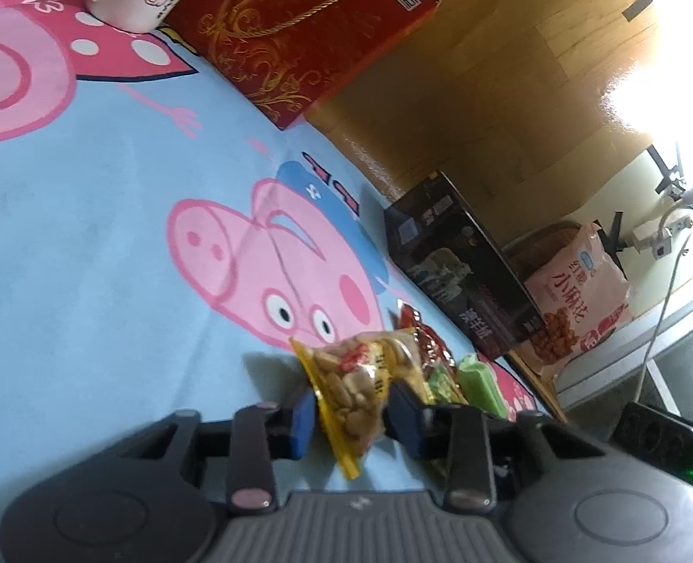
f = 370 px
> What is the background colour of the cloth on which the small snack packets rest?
The background of the cloth is light blue.
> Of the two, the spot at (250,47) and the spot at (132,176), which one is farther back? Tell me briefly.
The spot at (250,47).
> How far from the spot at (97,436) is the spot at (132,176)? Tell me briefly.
Around 119 millimeters, point to point.
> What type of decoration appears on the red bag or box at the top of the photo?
It is decorated with ornate golden swirls.
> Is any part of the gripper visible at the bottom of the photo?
Yes, parts of the gripper are visible along the bottom of the photo.
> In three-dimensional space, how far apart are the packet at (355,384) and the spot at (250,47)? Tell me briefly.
~315 millimeters
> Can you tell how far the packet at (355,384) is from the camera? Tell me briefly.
About 145 millimeters from the camera.
